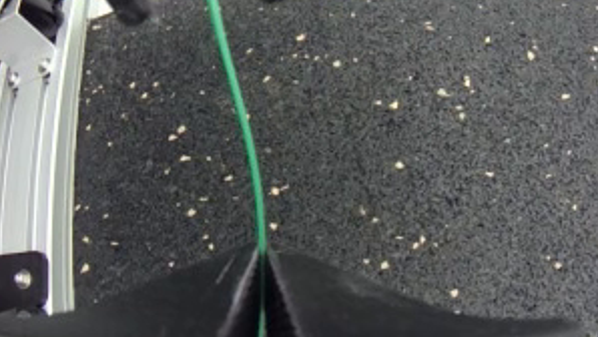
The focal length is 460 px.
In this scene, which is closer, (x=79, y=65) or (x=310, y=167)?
(x=310, y=167)

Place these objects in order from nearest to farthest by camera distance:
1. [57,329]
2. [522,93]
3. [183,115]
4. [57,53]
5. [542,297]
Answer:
[57,329]
[542,297]
[522,93]
[183,115]
[57,53]

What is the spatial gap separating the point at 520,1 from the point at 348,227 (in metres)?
0.201

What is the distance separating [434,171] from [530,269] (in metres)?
0.082

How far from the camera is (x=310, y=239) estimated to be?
266 millimetres

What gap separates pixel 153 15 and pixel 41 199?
0.181 m

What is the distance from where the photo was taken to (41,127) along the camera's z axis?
0.320m

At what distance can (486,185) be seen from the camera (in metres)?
0.250

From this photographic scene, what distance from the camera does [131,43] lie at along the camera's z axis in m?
0.356

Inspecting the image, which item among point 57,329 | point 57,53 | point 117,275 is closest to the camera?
point 57,329

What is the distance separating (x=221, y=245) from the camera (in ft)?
0.913

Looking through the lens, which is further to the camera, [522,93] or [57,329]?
[522,93]

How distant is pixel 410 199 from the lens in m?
0.259

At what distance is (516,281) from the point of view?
228 millimetres

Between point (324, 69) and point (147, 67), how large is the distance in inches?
5.64

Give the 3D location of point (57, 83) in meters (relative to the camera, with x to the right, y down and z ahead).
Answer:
(-0.196, -0.067, 0.329)

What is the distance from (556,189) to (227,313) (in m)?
0.239

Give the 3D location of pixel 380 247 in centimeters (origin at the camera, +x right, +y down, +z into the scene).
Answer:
(4.6, 4.5, 25.4)

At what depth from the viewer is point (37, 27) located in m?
0.336

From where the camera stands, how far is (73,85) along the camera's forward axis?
34.7 cm

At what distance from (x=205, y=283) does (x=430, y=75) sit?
0.244 m

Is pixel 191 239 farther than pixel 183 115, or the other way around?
pixel 183 115

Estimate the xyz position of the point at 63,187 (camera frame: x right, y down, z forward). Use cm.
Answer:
(-17.7, 1.7, 31.2)
